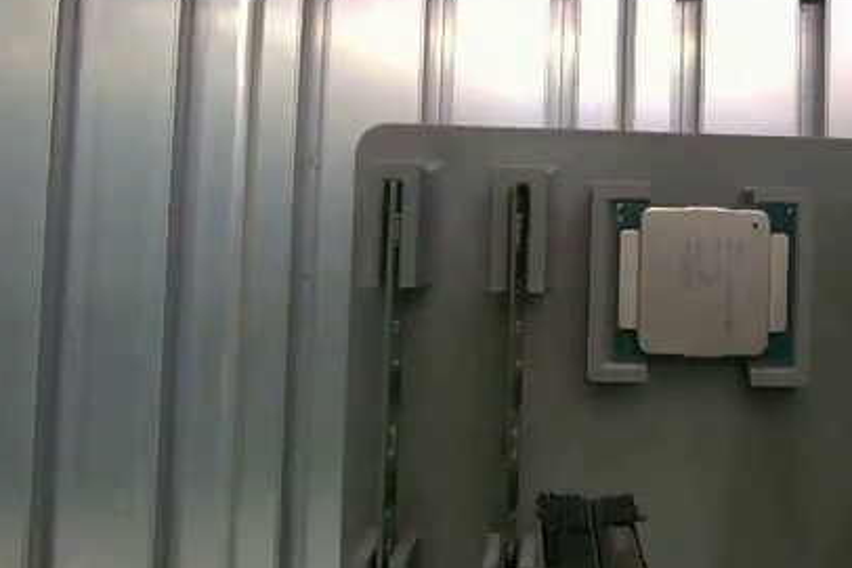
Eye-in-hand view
grip width for the square silver processor chip	37 mm
